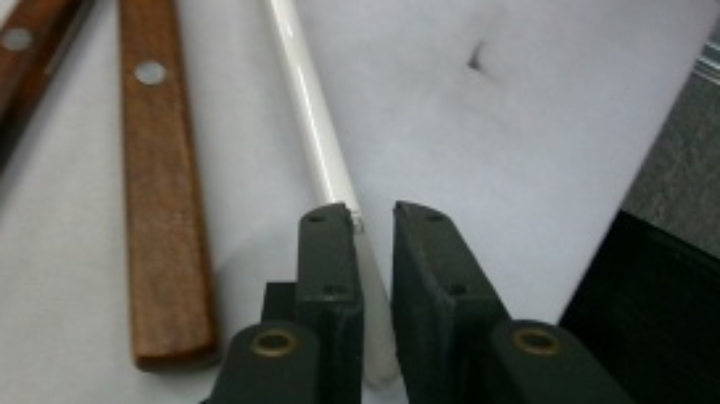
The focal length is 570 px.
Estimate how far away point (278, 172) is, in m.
0.127
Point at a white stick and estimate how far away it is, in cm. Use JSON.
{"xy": [315, 122], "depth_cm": 12.8}
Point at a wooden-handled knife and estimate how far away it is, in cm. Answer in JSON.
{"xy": [175, 336], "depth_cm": 10.2}
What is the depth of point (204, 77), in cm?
13.7
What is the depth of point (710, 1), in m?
0.154
